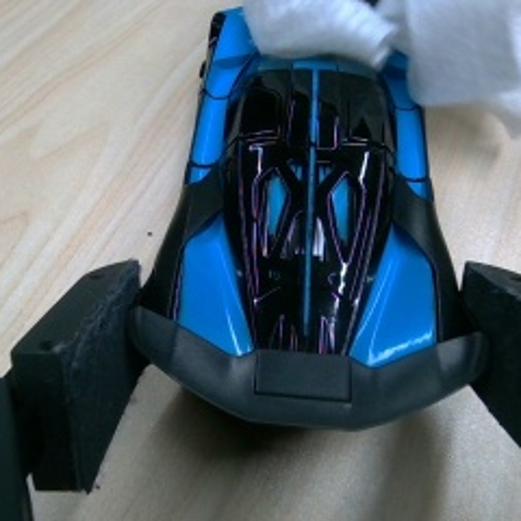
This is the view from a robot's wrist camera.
Sweeping your eyes across the image from right to left, which do you reach first, the white wipe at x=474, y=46 or the blue toy car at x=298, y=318?
=> the white wipe
With x increasing to the right across the image, is the x-coordinate of the blue toy car greater than that of the white wipe?
=> no
Were the photo printed and hung upside down on a wall, which of the blue toy car or the white wipe would be seen nearer the floor?
=> the white wipe
